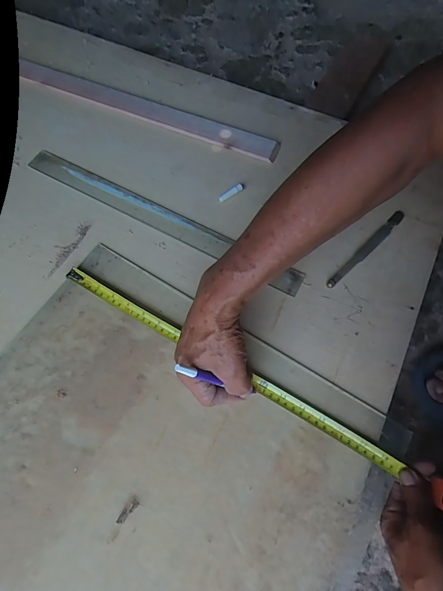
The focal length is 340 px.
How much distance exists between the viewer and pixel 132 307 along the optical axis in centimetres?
44.8

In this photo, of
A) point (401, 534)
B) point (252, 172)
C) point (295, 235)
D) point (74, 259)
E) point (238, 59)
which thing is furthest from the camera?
point (238, 59)

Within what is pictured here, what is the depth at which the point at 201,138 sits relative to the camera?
0.55 metres

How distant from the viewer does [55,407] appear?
0.41 meters

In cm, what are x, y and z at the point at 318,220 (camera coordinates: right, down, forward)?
(7.9, -6.2, 27.6)

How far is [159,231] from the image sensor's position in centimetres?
49.8

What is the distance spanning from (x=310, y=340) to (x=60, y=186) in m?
0.44

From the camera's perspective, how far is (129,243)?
49.2 centimetres

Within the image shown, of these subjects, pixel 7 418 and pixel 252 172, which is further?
pixel 252 172

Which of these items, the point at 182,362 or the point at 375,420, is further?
the point at 375,420

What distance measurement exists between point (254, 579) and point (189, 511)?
0.09 meters

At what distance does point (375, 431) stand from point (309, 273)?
210mm

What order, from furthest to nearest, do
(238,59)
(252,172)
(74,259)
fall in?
(238,59)
(252,172)
(74,259)

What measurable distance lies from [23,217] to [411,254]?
571 millimetres

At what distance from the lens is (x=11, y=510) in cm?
36.6

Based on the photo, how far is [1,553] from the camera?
0.35 meters

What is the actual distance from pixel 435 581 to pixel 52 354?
0.45 metres

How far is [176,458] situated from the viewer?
38.5 cm

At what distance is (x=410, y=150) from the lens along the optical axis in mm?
239

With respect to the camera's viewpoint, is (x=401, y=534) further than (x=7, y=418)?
No

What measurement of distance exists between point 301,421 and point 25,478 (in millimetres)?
319

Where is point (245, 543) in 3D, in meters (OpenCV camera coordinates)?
(0.025, 0.258, 0.352)

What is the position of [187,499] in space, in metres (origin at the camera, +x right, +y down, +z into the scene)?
(-0.037, 0.223, 0.369)
